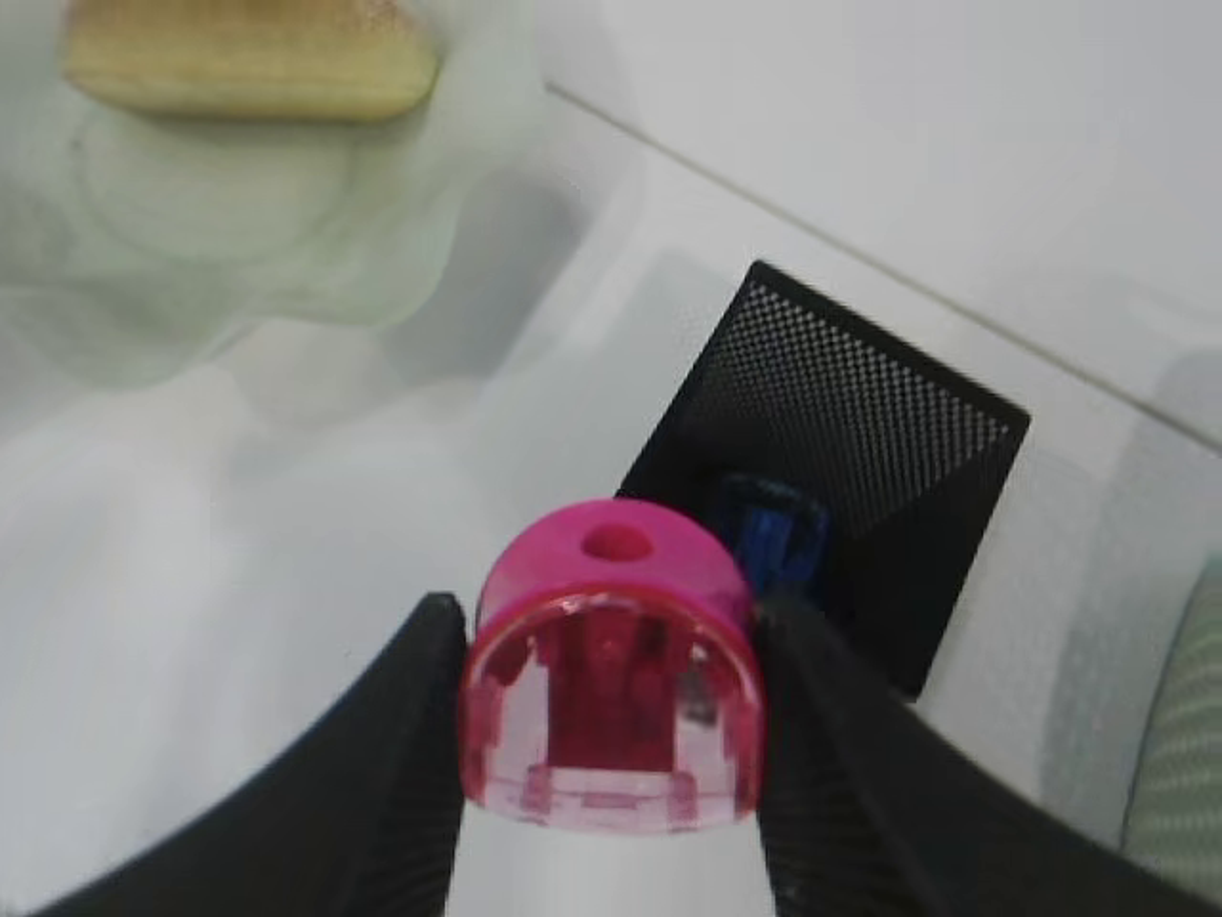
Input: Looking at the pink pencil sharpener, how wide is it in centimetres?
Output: 3.2
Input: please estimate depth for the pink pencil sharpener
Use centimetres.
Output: 10.7
